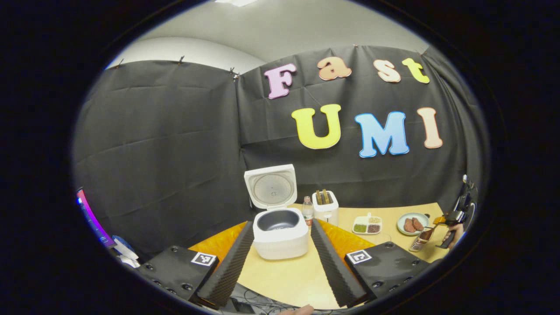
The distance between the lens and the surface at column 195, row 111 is 34.7 in.
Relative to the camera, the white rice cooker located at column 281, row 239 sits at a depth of 19.0 in.
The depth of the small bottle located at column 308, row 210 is 29.1 in.
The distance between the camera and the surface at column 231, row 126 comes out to 47.4 in.
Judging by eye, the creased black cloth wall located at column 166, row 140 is 26.9 in from the camera.
